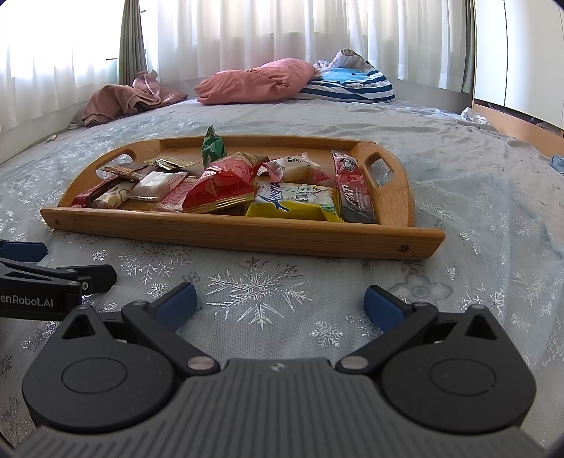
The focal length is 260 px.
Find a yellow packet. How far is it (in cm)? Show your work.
Pixel: (296, 204)
Endpoints: (254, 199), (337, 204)
Apparent span = sqrt((337 - 254)^2 + (204 - 199)^2) = 83 px
Physical span: about 6.2 cm
Distance = focal length * physical span / apparent span = 260 * 6.2 / 83 = 19.4 cm
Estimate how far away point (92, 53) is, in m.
1.05
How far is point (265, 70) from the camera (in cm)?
100.3
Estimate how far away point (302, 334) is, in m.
0.12
